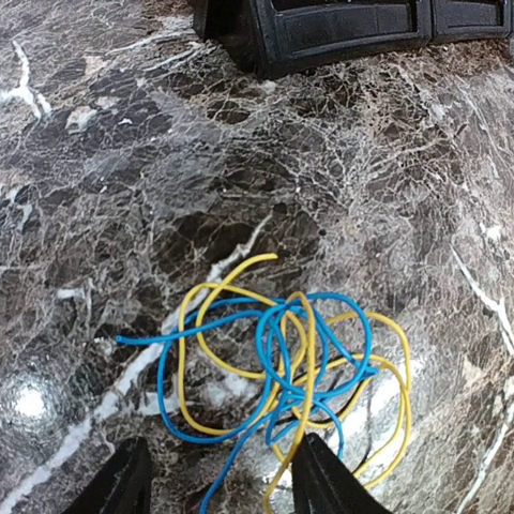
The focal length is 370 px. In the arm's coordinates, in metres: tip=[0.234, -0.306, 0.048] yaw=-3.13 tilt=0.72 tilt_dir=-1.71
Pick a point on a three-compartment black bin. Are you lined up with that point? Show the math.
Three-compartment black bin: pixel (273, 38)
Spot straight below the gripper: (211, 435)
Gap right in the image ≈ 0.024 m
Gap up in the image ≈ 0.148 m
Image right, in the arm's axes = (cos(yaw), sin(yaw)) = (cos(-3.13), sin(-3.13)) = (-1.000, -0.012)
Image up, in the arm's axes = (-sin(yaw), cos(yaw)) = (0.012, -1.000)
Move = gap right · image right + gap up · image up = 0.024 · (-1.000, -0.012) + 0.148 · (0.012, -1.000) = (-0.022, -0.148) m
Goal = tip + move = (0.234, -0.306) + (-0.022, -0.148) = (0.212, -0.454) m
Distance to move = √((-0.022)² + (-0.148)²) = 0.150 m
Lined up (within 0.02 m)? 0.150 ≥ 0.02, so no
